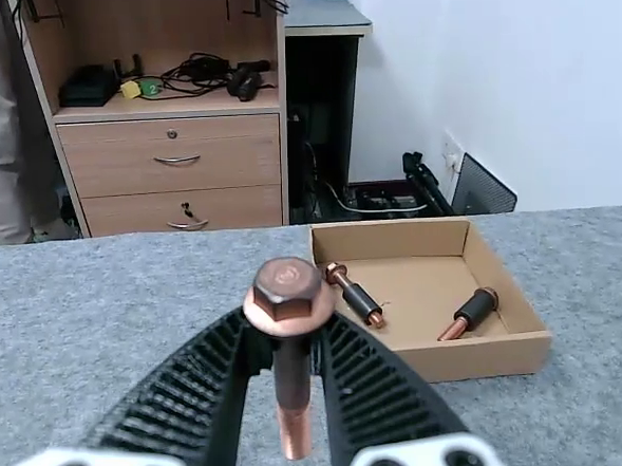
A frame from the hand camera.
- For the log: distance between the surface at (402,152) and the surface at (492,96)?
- It comes to 0.523 meters.
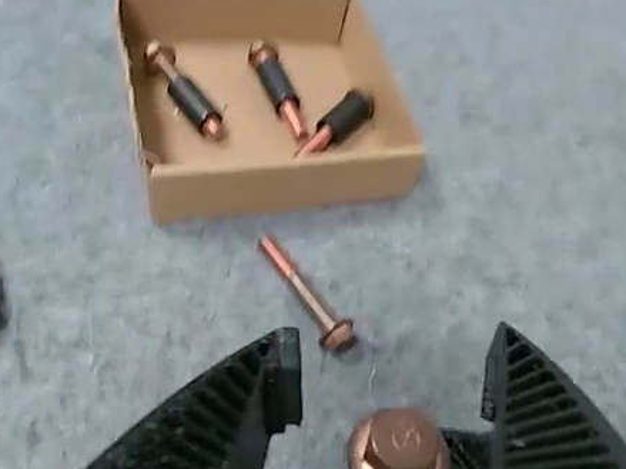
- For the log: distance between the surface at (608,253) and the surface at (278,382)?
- It comes to 0.340 meters.
